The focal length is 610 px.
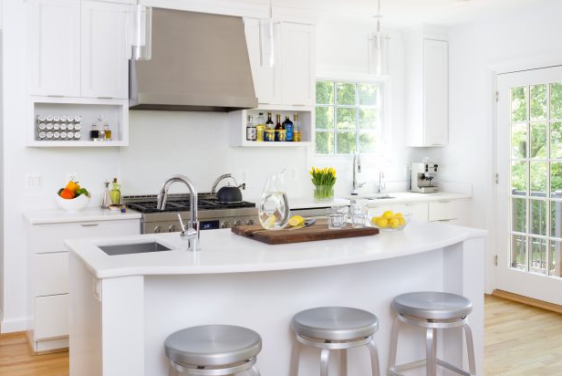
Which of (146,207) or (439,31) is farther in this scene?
(439,31)

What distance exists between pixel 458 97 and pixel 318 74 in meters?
1.46

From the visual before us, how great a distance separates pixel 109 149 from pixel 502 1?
3.54m

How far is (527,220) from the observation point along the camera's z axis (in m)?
5.50

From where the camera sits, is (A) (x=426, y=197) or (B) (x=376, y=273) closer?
(B) (x=376, y=273)

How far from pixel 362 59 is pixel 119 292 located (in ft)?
14.9

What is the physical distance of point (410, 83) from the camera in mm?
6352

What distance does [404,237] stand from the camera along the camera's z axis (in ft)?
9.93

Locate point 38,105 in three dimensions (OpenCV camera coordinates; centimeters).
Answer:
(-189, -65, 487)

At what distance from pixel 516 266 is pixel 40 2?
15.1ft

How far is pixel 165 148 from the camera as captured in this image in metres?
5.26

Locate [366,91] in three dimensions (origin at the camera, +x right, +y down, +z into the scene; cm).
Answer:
(90, -101, 642)

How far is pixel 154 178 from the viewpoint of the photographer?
17.2 feet

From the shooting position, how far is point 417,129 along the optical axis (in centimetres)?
628

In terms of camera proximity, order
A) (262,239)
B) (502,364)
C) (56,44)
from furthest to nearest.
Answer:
(56,44), (502,364), (262,239)

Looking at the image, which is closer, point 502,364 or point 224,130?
point 502,364

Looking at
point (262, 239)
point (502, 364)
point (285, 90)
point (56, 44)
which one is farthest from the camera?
point (285, 90)

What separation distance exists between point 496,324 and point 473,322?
1737 mm

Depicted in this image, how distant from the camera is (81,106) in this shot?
503 centimetres

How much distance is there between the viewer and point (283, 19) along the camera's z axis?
5.42m

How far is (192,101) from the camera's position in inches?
187

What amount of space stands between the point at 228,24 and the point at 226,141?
3.34ft

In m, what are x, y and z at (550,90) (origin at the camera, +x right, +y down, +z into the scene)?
(2.34, -0.84, 5.24)
